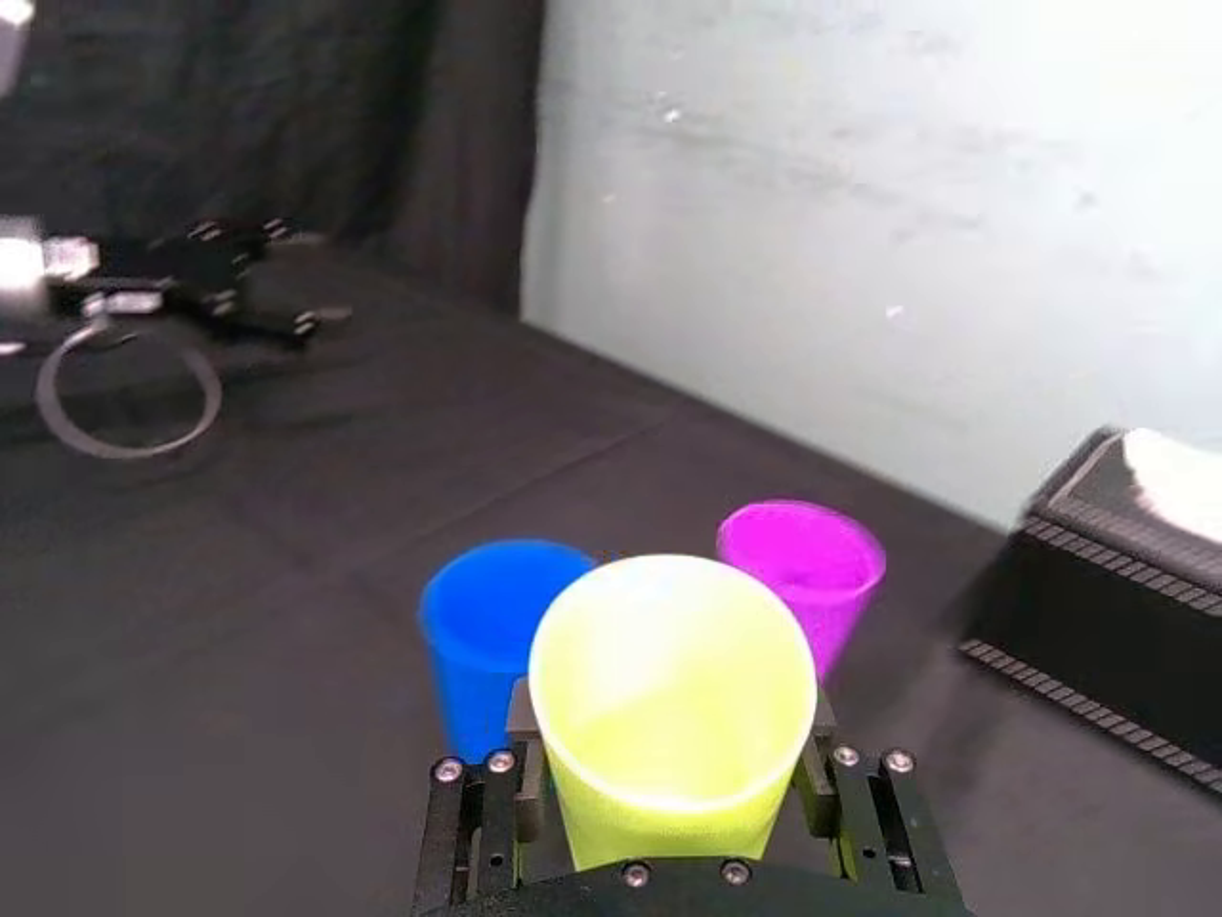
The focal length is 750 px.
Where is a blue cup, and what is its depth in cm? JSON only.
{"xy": [497, 627], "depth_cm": 29.6}
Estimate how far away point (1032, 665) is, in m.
0.350
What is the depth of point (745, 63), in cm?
78.2
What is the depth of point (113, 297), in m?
0.401
